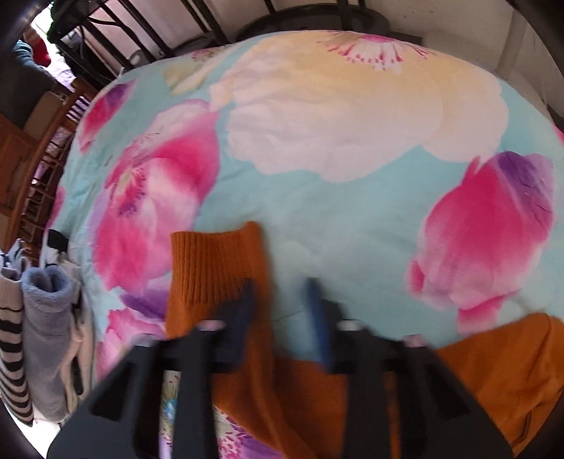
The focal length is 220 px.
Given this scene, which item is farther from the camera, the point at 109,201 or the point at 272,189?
the point at 109,201

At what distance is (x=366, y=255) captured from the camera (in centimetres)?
10.6

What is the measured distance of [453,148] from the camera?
9.8 cm

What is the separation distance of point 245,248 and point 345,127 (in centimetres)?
9.6

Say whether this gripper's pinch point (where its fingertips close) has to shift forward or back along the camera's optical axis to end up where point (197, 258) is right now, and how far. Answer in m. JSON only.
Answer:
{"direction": "back", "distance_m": 0.026}

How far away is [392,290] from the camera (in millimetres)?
98

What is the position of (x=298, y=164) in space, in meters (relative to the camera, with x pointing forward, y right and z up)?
(0.126, 0.011, 0.040)

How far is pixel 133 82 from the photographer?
0.226 meters

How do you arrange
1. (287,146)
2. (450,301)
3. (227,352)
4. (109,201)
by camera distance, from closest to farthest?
(227,352) → (450,301) → (287,146) → (109,201)

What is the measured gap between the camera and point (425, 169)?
103mm

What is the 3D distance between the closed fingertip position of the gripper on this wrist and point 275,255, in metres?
0.024

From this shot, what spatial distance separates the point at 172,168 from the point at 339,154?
122 mm

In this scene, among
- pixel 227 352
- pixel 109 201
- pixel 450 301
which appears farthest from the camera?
pixel 109 201

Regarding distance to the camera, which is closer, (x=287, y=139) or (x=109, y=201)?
(x=287, y=139)

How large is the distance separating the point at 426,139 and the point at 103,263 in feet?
0.926

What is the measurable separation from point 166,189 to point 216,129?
59 millimetres

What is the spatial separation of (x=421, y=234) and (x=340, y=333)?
0.070 metres

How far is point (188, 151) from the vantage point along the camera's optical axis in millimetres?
149

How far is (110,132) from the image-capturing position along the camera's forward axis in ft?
0.730

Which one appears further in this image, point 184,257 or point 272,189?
point 272,189

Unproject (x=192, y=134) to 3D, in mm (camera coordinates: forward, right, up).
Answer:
(153, -71, 78)

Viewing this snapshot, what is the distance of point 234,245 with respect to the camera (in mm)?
117

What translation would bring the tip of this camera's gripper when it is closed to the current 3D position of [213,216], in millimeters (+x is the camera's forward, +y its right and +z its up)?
(3, -42, 45)

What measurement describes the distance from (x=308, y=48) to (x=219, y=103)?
0.309 feet

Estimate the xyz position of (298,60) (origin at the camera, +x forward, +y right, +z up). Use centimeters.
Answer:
(13.9, 1.5, 14.1)

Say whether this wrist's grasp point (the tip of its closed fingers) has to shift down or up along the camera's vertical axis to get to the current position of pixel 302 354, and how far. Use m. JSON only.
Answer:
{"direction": "down", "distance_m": 0.032}

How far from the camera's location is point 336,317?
0.265 ft
